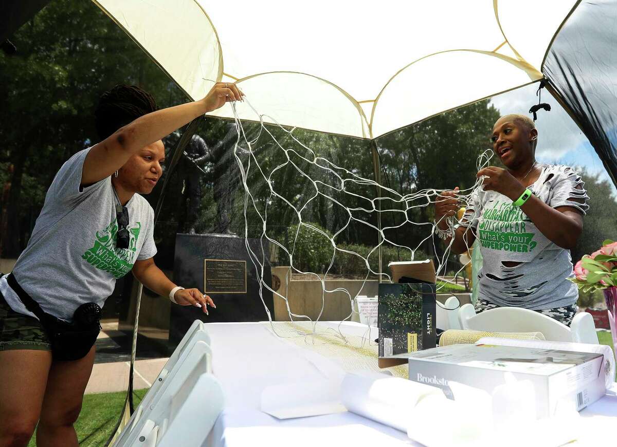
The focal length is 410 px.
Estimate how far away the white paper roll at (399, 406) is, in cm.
46.4
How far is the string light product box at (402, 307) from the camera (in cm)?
80.5
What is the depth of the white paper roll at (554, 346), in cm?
66.5
